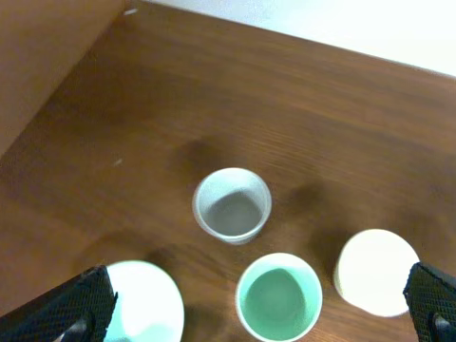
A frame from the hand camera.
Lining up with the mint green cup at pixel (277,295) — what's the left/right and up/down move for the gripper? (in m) 0.018 m to the right and 0.213 m down
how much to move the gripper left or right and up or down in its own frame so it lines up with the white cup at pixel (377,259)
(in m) 0.110 m to the right and 0.133 m down
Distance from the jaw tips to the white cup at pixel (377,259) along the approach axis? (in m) 0.157 m
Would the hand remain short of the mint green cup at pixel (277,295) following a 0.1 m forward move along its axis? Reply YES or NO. YES
